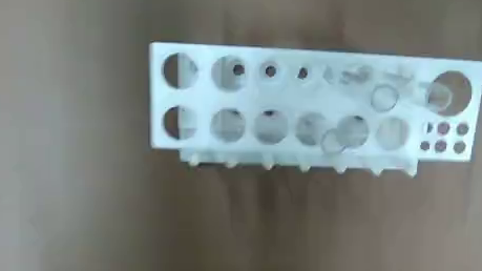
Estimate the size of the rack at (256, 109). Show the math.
Real span: about 22.3 cm
Edge pixels: (149, 102), (477, 120)
Span in the image = sqrt((477 - 149)^2 + (120 - 102)^2) = 328 px
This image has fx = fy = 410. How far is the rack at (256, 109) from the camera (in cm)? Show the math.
Distance from the camera = focal length * real span / span in the image = 410 * 22.3 / 328 = 27.9 cm
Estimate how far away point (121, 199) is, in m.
0.384
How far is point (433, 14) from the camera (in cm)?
35.3
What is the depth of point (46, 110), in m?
0.360
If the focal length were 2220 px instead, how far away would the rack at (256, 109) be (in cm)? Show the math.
Distance from the camera = focal length * real span / span in the image = 2220 * 22.3 / 328 = 150.9 cm
